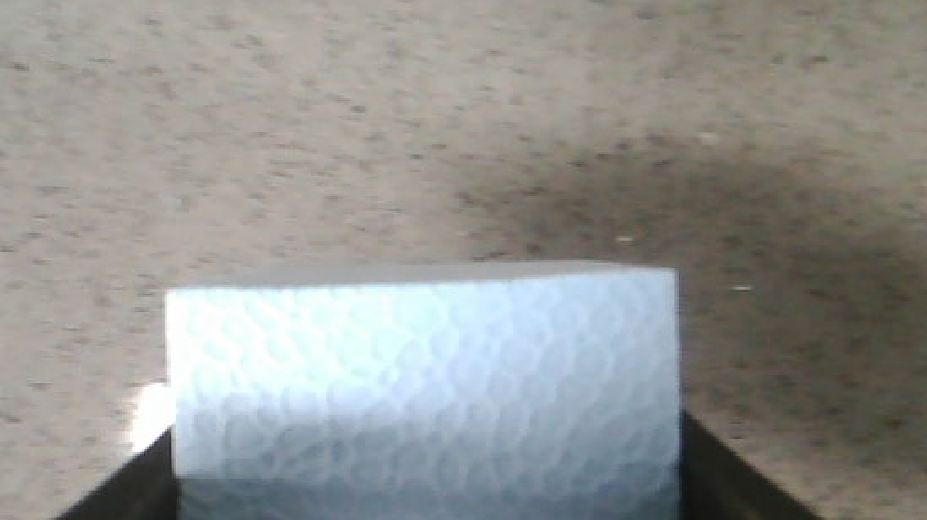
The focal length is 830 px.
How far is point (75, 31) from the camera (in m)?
0.263
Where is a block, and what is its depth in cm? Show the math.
Position in the image: (426, 456)
Opposite edges: (174, 466), (677, 459)
Apparent size = sqrt((677 - 174)**2 + (466 - 459)**2) = 503 px
True size ~ 5.8 cm
Distance from the camera = focal length * true size / apparent size = 830 * 5.8 / 503 = 9.6 cm
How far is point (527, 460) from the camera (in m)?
0.096
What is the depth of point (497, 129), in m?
0.240
